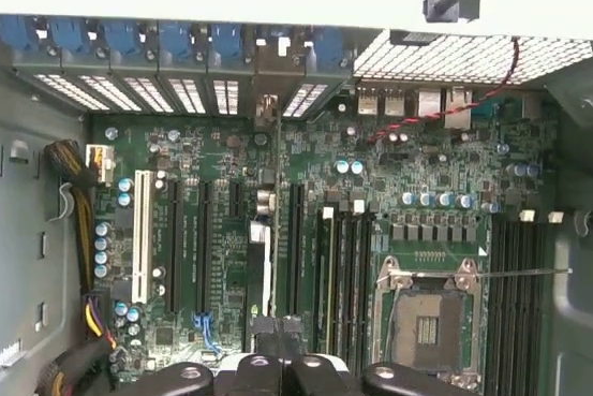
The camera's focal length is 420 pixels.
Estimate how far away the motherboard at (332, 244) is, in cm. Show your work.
Actual span ≈ 27.1 cm
Endpoints: (94, 246), (491, 244)
Apparent span = √((491 - 94)² + (246 - 244)²) = 397 px
Distance = focal length × actual span / apparent span = 420 × 27.1 / 397 = 28.7 cm
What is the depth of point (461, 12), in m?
0.140
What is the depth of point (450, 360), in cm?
29.3
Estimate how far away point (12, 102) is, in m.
0.189
